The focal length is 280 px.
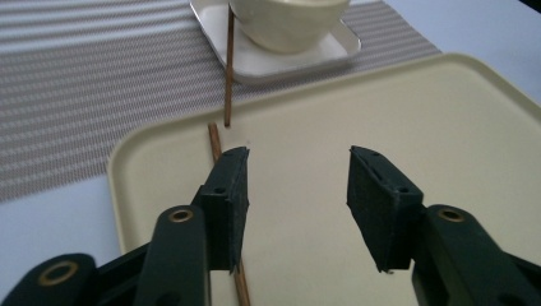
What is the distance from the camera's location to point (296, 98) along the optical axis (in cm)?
24.3

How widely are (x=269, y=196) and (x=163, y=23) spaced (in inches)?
8.82

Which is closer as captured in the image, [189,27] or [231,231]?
[231,231]

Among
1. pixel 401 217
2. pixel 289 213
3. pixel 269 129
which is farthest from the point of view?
pixel 269 129

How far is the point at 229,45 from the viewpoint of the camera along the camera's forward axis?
24.8 centimetres

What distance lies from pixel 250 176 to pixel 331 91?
0.383 ft

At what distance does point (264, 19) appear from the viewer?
0.23 meters

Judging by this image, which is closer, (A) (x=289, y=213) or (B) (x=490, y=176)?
(A) (x=289, y=213)

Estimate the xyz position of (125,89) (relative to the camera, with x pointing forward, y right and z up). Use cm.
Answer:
(23.2, -12.2, 5.3)

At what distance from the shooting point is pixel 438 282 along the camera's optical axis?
62 mm

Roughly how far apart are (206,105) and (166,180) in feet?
0.25

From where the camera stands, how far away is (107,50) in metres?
0.26

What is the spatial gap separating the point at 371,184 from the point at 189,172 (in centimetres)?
14.2

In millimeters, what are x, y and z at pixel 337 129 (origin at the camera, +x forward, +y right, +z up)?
(234, 56, 20)

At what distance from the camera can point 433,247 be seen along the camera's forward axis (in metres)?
0.06

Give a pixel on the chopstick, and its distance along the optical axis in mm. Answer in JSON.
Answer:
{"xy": [214, 137], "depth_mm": 209}

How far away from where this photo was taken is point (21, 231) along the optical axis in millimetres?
160

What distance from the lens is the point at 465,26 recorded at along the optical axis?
0.38m
